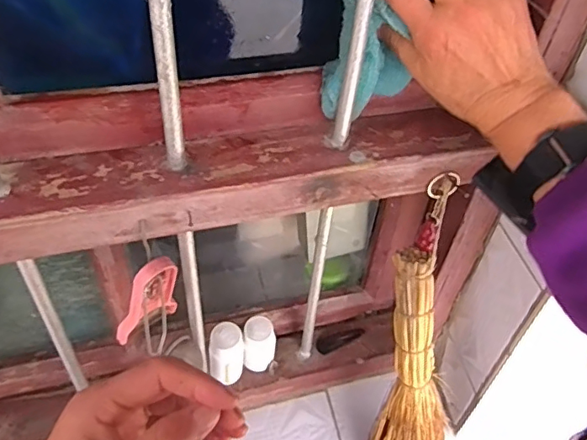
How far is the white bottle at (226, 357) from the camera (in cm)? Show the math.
Edge pixels: (226, 321), (226, 386)
Real span ~ 7.4 cm
Span in the image = 386 - 321 = 65 px
Focal length ~ 520 px
Distance from the camera = focal length * real span / span in the image = 520 * 7.4 / 65 = 59.2 cm
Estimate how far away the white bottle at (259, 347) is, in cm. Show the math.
Edge pixels: (258, 315), (260, 373)
Real span ~ 6.9 cm
Span in the image = sqrt((260 - 258)**2 + (373 - 315)**2) = 58 px
Distance from the camera = focal length * real span / span in the image = 520 * 6.9 / 58 = 61.9 cm
